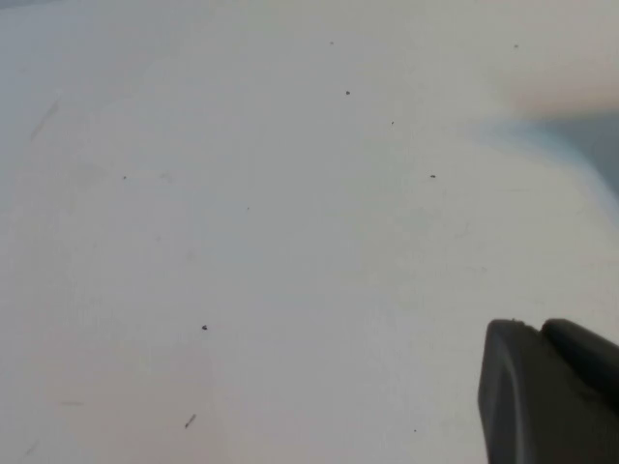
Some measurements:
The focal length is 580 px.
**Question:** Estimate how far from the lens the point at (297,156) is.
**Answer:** around 355 mm

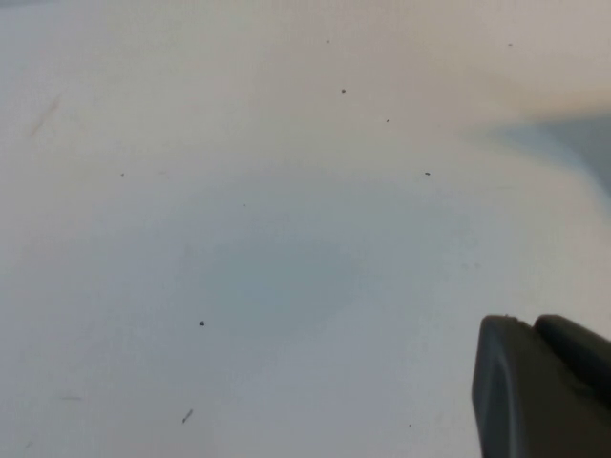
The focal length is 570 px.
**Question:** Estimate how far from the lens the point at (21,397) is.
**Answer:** around 268 mm

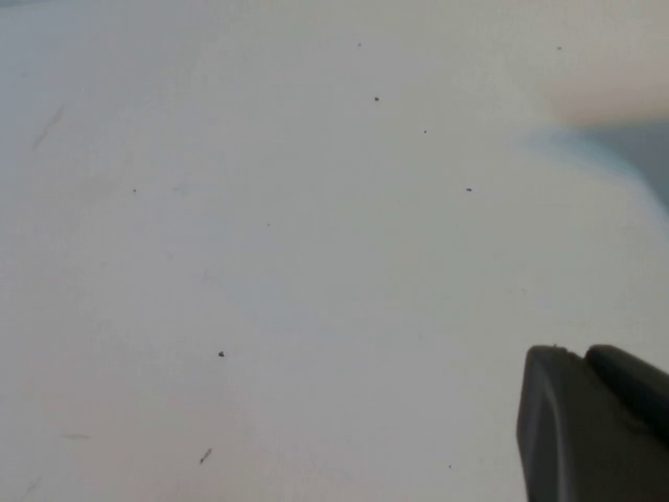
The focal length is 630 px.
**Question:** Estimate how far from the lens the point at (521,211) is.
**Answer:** around 302 mm

